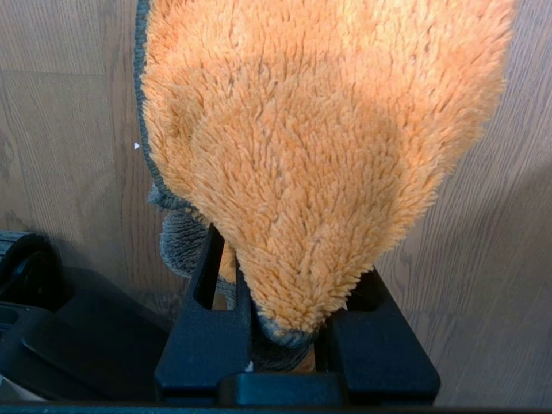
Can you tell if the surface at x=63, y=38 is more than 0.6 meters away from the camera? No
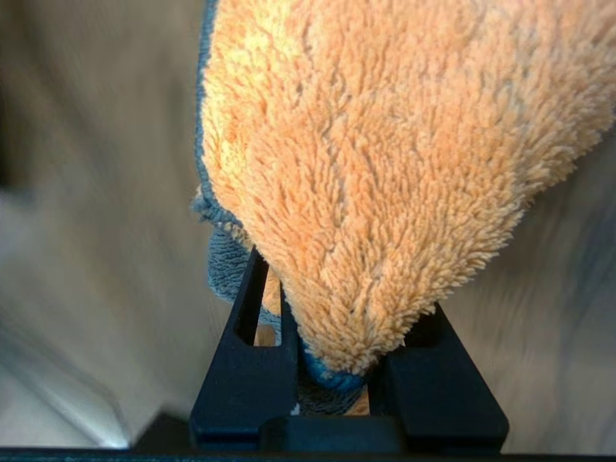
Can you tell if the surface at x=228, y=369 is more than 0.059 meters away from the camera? Yes
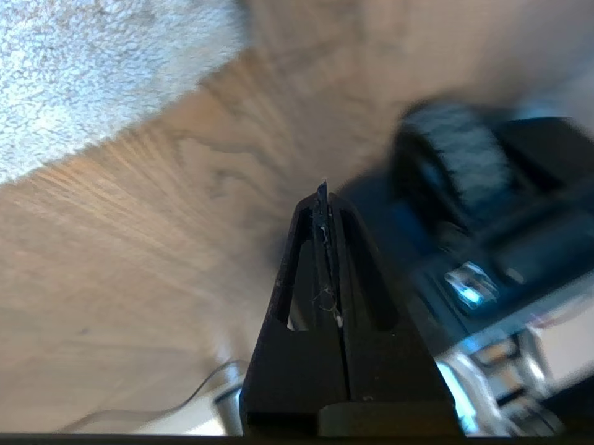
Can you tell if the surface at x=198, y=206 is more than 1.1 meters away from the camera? No
